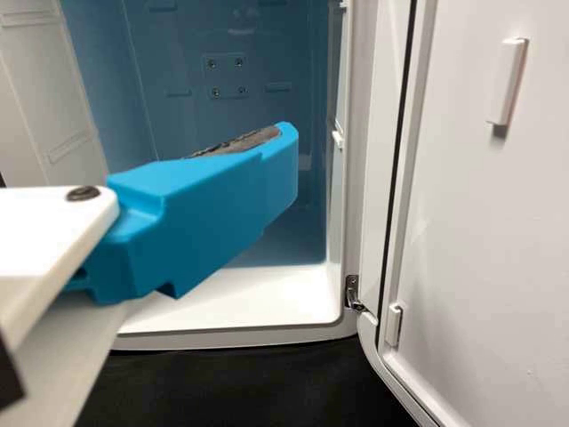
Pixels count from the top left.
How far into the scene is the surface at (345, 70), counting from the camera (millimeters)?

251 mm

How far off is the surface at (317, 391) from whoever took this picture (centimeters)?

31.5 cm

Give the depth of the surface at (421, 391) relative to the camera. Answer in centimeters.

27.2 cm

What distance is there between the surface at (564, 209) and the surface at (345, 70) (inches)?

5.9 in

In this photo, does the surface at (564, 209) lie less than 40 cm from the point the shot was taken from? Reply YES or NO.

YES

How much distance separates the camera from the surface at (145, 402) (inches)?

12.6 in

